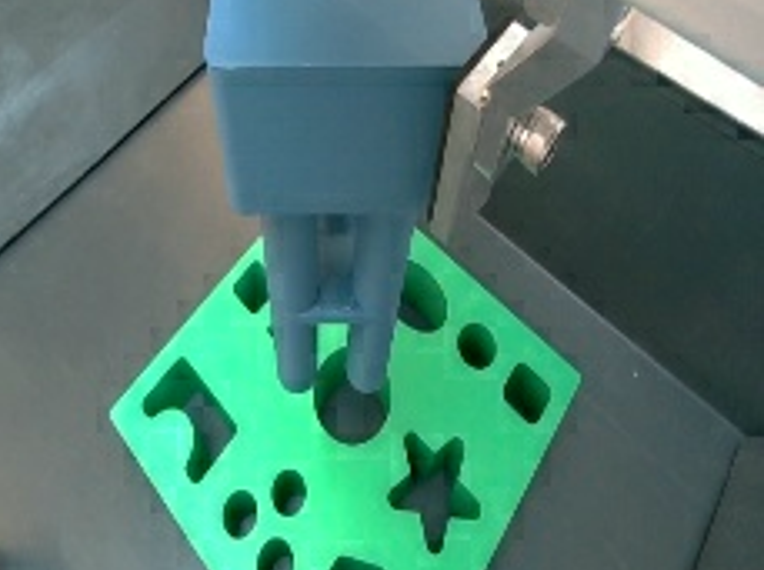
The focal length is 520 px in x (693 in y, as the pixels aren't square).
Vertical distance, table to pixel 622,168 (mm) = 107
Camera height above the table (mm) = 385
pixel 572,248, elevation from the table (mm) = 33
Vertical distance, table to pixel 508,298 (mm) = 0
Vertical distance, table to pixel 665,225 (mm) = 93
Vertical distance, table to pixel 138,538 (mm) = 0
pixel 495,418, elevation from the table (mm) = 49
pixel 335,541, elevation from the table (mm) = 48
